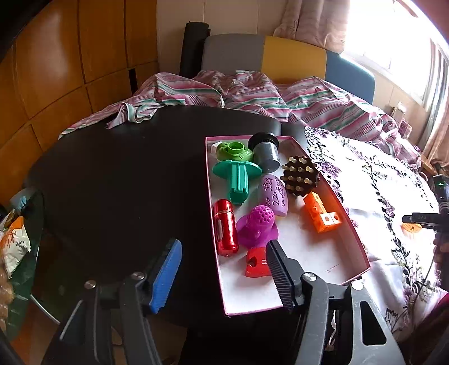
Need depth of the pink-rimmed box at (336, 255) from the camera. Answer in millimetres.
It's roughly 191mm from the lens.
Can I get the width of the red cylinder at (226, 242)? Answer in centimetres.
My estimate is 2.5cm.
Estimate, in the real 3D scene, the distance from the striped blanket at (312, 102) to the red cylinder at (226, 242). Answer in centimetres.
roughly 75.4cm
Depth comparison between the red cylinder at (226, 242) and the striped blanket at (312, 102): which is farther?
The striped blanket is further.
